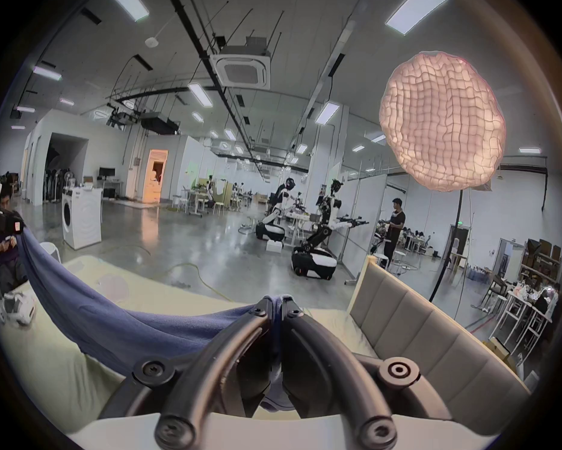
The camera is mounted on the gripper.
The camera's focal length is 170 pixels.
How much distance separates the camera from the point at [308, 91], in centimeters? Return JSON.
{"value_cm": 427.6}
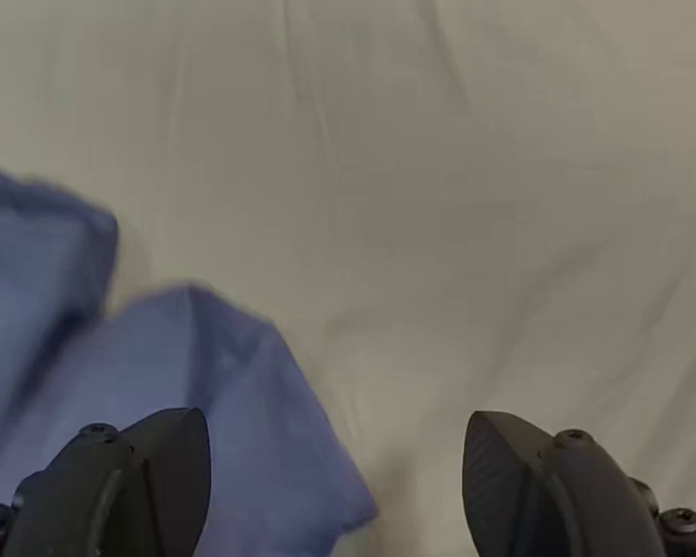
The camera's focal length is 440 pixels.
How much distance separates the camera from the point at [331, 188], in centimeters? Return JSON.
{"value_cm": 17.8}
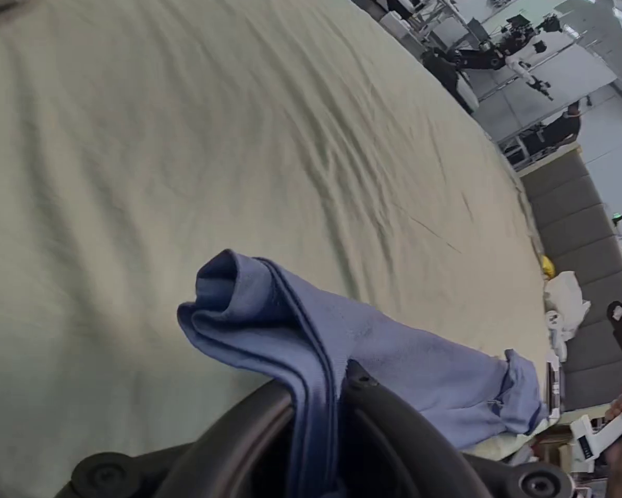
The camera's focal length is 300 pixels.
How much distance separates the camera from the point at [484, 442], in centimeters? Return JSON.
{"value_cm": 32.8}
